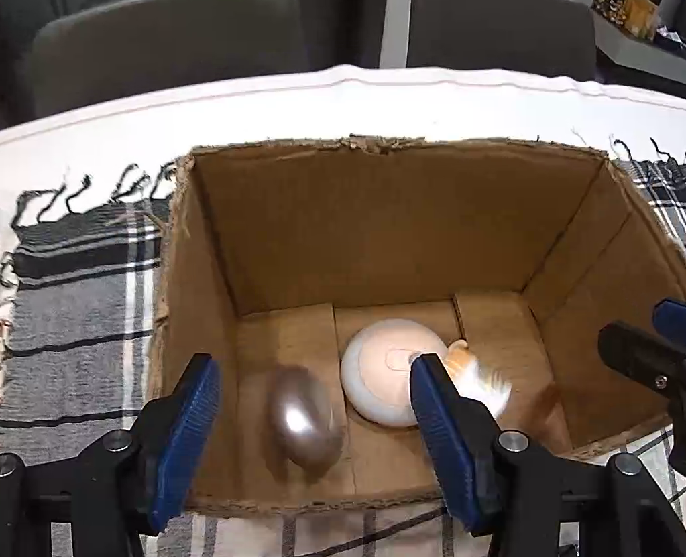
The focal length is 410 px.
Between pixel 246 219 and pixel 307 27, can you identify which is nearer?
pixel 246 219

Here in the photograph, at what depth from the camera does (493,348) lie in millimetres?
277

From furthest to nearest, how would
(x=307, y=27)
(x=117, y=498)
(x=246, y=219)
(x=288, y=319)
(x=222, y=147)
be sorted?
(x=307, y=27) → (x=288, y=319) → (x=246, y=219) → (x=222, y=147) → (x=117, y=498)

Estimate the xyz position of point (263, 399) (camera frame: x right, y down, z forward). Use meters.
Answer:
(-0.049, 0.077, 0.251)

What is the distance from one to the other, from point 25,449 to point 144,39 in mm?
459

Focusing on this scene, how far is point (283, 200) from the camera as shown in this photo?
190 mm

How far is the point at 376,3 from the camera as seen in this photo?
1.116 m

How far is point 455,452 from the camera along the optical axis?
82mm

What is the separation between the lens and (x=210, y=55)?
1.419 feet

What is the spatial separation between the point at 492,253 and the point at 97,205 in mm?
341

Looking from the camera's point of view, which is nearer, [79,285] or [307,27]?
[79,285]

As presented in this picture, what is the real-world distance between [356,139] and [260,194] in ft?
0.166

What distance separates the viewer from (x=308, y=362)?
10.33 inches

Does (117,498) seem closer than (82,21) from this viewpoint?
Yes

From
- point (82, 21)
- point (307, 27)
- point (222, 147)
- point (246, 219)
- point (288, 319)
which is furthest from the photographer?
point (307, 27)

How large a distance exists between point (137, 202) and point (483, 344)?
314 millimetres

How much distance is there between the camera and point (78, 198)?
0.337m

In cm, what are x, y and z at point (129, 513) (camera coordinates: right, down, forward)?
(-3.9, 4.5, 6.1)

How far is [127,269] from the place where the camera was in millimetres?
302

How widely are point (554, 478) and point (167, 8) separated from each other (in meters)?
0.543

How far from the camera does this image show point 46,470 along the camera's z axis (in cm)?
6.5

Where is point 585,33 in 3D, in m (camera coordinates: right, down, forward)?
(0.430, -0.413, 0.531)

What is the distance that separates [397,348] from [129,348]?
188mm
